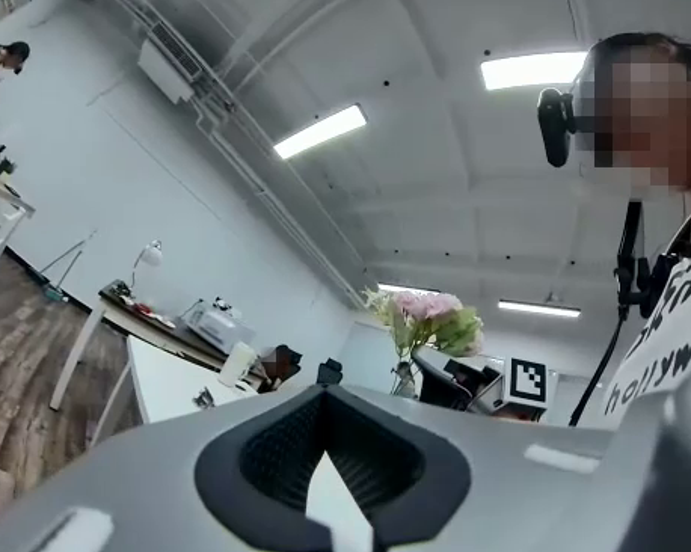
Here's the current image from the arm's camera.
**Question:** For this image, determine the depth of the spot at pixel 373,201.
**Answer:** 3783 mm

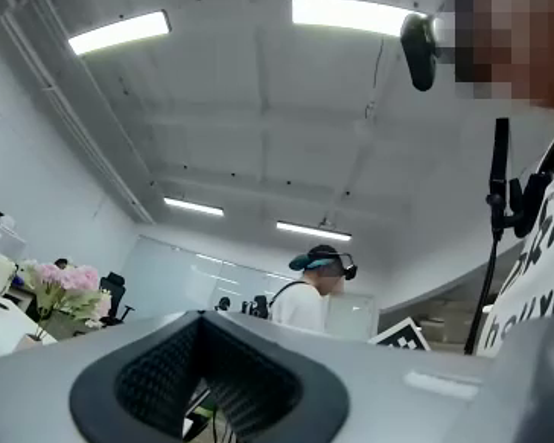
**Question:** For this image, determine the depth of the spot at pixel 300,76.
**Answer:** 2596 mm

